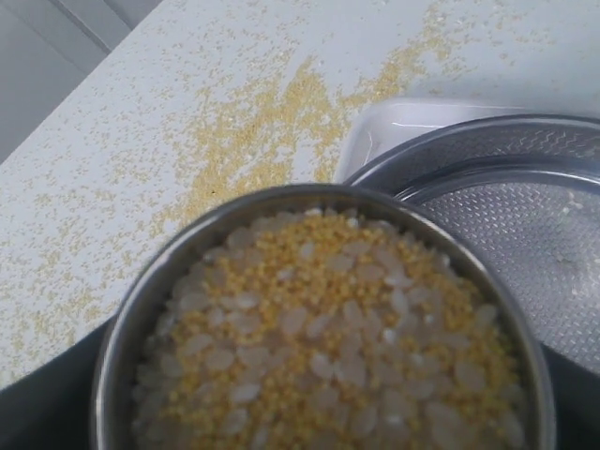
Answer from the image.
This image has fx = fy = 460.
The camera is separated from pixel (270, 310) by 78 mm.
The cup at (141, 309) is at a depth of 79 mm.
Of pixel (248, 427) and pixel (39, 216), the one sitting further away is pixel (39, 216).
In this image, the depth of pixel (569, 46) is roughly 278 mm.
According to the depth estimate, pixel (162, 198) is 351 mm from the camera.
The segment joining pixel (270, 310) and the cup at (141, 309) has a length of 22 mm.
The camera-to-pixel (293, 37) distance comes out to 369 mm.
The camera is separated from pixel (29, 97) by 847 mm.
